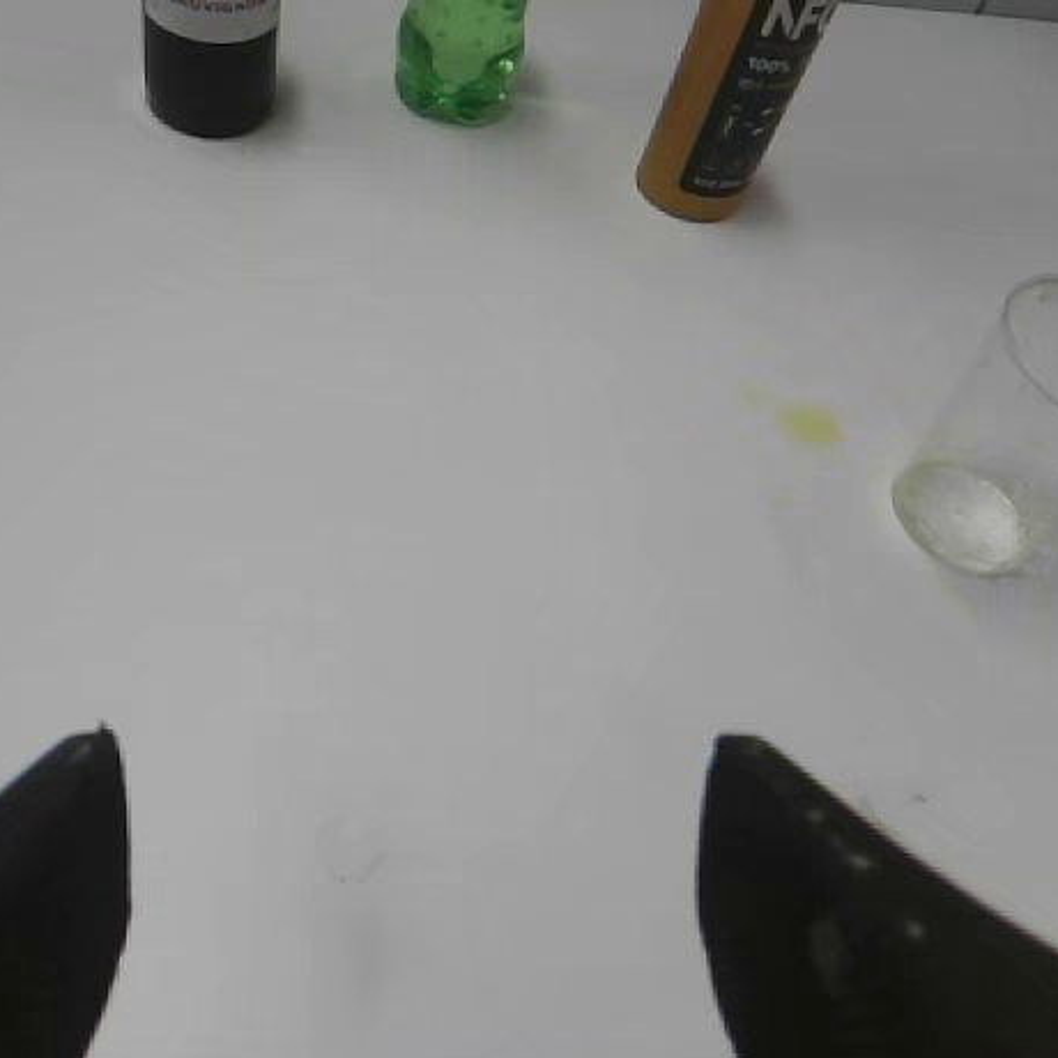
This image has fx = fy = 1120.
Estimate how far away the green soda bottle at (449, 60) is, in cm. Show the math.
Real size: about 5.6 cm
Edge pixels: (397, 57), (521, 65)
Apparent size = sqrt((521 - 397)^2 + (65 - 57)^2) = 124 px
Depth = focal length * real size / apparent size = 1120 * 5.6 / 124 = 50.6 cm
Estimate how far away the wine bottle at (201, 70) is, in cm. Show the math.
Real size: about 5.7 cm
Edge pixels: (143, 70), (277, 70)
Apparent size = 277 - 143 = 134 px
Depth = focal length * real size / apparent size = 1120 * 5.7 / 134 = 47.6 cm
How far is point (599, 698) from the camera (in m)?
0.35
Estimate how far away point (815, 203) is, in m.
0.52
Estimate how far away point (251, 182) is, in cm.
49.0
